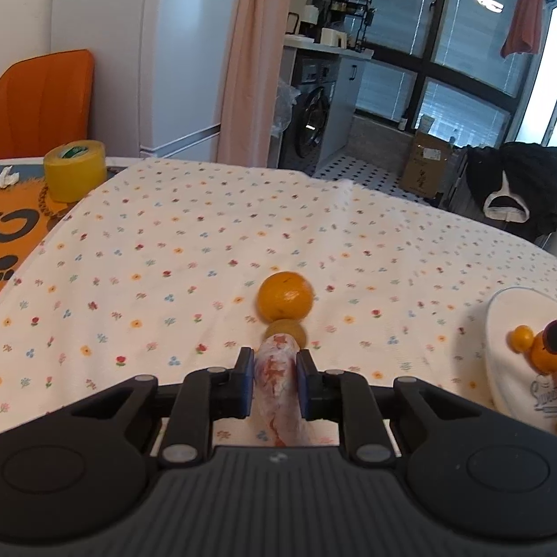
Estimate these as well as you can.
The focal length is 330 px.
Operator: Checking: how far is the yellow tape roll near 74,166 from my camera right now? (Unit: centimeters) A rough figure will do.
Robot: 30 cm
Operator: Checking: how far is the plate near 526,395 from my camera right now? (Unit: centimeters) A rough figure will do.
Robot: 21 cm
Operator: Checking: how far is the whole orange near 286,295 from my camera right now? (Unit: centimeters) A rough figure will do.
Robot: 22 cm
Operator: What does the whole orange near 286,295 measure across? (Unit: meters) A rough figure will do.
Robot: 0.04 m
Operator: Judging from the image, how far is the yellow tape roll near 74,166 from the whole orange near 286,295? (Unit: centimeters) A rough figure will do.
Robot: 28 cm
